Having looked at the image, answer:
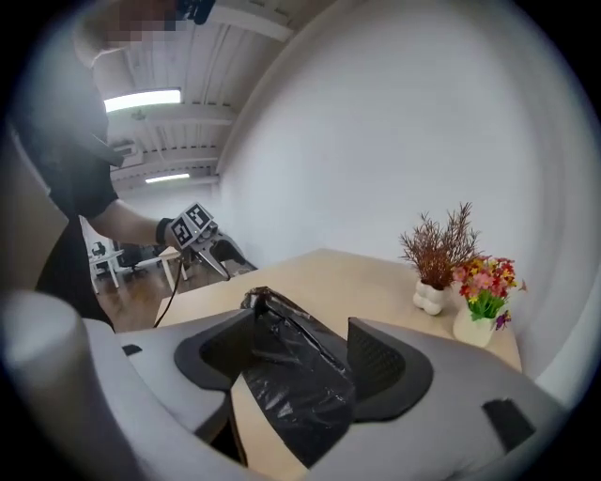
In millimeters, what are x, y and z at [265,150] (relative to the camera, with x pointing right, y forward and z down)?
(-420, 1427, -1023)

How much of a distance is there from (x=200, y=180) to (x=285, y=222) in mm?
4016

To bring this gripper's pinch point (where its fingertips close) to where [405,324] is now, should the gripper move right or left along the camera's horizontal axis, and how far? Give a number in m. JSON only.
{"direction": "right", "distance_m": 0.266}

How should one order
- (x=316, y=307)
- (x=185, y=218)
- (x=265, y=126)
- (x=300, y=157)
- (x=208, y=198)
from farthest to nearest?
(x=208, y=198) > (x=265, y=126) > (x=300, y=157) > (x=316, y=307) > (x=185, y=218)

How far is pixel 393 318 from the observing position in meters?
0.310

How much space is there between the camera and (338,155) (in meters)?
0.804

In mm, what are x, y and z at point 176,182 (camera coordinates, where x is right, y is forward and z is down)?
(-3723, 3178, -1706)

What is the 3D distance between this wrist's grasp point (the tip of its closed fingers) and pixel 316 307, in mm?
339

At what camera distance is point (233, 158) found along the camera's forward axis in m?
2.287

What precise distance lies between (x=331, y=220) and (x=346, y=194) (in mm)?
208

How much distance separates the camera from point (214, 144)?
274.3 cm

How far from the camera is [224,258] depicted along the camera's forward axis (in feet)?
1.223

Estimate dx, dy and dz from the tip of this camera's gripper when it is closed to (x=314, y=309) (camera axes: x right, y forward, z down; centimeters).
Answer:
(4.3, 29.0, 15.4)

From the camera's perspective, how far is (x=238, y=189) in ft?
7.486

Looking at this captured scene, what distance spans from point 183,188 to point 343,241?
498.4cm

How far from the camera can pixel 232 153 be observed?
2299mm

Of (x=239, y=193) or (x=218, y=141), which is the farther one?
(x=218, y=141)

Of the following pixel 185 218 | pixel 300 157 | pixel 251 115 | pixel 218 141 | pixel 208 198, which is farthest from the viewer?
pixel 208 198

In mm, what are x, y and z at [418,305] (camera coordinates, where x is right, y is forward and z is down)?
(331, 314, 187)

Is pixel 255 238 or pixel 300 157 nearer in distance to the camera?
pixel 300 157

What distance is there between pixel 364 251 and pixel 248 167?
1912 mm

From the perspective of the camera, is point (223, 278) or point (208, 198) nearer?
point (223, 278)

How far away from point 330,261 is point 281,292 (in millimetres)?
370

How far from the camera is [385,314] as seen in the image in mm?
331

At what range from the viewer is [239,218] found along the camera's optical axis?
248.6cm

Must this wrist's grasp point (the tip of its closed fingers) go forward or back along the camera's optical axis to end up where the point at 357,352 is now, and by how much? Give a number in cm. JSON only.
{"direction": "back", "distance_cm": 3.8}

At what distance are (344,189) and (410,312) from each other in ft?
2.436
